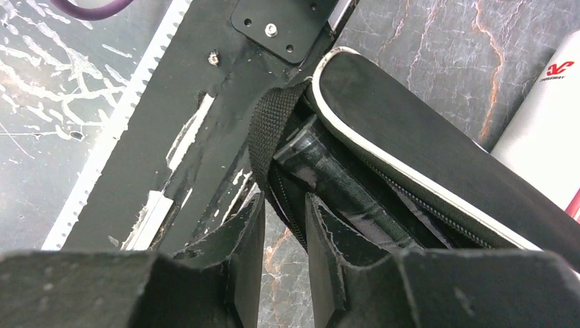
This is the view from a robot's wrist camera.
To line the gripper up with the zip at x=393, y=184, it needs to move 46mm right.
